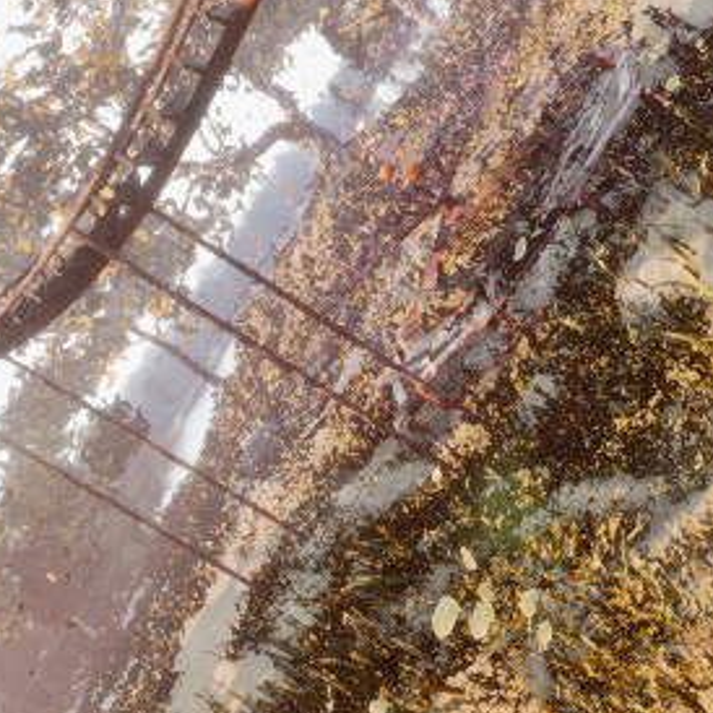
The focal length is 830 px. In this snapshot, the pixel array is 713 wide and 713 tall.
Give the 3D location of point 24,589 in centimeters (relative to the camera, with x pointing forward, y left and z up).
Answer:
(5697, 2452, -1725)

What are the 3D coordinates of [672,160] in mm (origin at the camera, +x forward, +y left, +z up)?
(19054, -6367, 3822)

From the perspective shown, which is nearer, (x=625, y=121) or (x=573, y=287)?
(x=573, y=287)

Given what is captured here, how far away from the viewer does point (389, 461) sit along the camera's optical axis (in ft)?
76.4

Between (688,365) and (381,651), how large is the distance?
667 centimetres

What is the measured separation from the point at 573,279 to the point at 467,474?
594cm

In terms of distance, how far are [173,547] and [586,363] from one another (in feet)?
133

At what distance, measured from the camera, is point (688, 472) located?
11.0 m

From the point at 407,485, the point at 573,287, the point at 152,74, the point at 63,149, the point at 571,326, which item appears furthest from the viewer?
the point at 63,149

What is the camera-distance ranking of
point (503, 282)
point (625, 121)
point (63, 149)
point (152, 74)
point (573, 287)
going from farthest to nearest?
point (63, 149), point (503, 282), point (625, 121), point (573, 287), point (152, 74)

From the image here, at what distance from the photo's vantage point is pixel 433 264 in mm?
27198

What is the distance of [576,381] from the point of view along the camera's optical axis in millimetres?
16576

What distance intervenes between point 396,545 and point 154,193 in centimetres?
817

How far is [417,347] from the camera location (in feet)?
84.0

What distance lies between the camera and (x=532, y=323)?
20.4 metres

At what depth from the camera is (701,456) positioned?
10.9m

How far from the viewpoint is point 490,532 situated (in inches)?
490

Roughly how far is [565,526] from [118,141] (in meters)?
9.93

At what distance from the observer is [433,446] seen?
75.0 ft

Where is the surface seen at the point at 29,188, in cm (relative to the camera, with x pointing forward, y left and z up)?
(4530, 1794, 882)

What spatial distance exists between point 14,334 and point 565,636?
15.1m

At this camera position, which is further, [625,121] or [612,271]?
[625,121]

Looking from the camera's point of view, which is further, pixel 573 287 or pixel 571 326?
pixel 573 287
